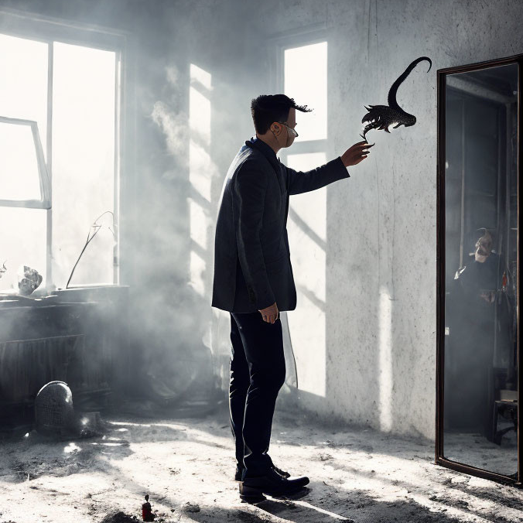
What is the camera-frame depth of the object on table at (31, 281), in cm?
419.1
